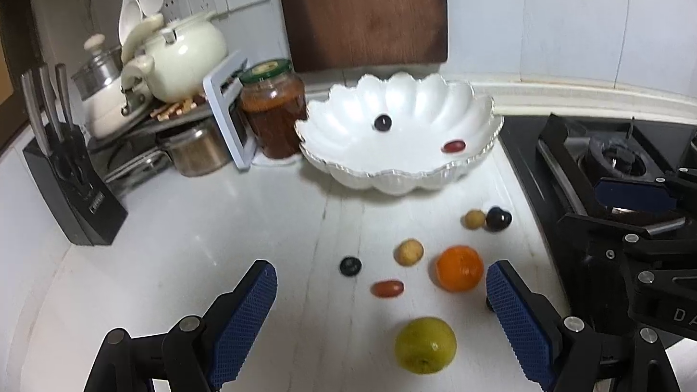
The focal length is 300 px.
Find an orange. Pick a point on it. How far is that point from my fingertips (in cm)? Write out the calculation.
Where the fingertips would meet: at (380, 260), depth: about 13.1 cm
Orange: at (459, 268), depth: about 25.1 cm
Ahead = object depth - fingertip depth = 25.1 - 13.1 = 12.0 cm
Right of the fingertips: about 7.0 cm
Down from the fingertips: about 4.1 cm
Total distance = sqrt(ahead^2 + right^2 + down^2) = sqrt(12.0^2 + 7.0^2 + 4.1^2) = 14.5 cm
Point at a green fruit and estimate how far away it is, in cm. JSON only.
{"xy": [424, 345], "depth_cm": 19.1}
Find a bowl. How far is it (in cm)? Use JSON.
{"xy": [337, 116], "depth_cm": 47.0}
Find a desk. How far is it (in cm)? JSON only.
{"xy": [192, 265], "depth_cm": 31.2}
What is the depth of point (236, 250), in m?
0.328
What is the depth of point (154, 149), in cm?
42.7
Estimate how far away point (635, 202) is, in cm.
13.0
